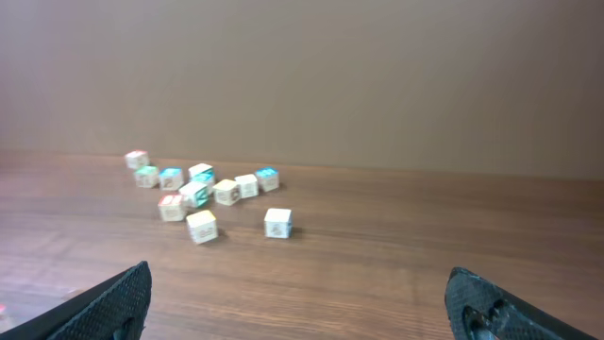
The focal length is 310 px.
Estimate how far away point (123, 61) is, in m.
0.614
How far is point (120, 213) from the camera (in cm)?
47.8
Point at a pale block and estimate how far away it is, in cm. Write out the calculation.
Location: (202, 220)
Opposite edges: (198, 213), (207, 240)
Span in pixels = sqrt((207 - 198)^2 + (240 - 213)^2) = 28 px
Actual span ≈ 3.8 cm
Depth = focal length * actual span / span in pixels = 310 * 3.8 / 28 = 42.1 cm
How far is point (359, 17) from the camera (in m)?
0.518
